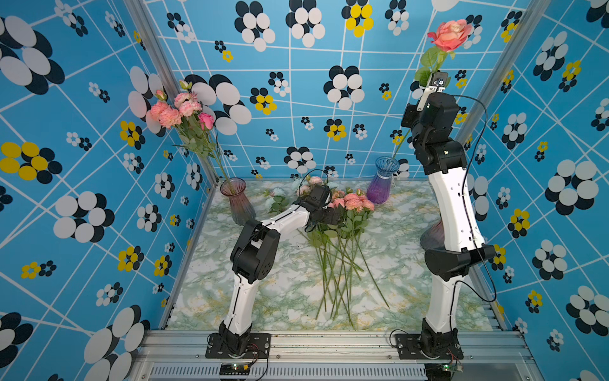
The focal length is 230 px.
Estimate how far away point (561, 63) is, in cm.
64.3
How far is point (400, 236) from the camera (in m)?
1.014
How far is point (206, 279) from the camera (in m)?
0.899
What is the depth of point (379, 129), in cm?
105.0
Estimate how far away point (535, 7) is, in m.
0.688
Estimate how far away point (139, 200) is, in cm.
75.0
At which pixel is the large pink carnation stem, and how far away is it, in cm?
(165, 115), 74.5 cm
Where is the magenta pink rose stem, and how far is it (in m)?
(206, 120), 0.798 m
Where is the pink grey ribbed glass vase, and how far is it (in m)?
(243, 214), 0.992 m
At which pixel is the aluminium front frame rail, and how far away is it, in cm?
(175, 356), 74.6 cm
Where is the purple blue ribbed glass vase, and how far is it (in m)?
(379, 188), 1.191 m
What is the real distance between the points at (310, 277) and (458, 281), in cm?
50.0
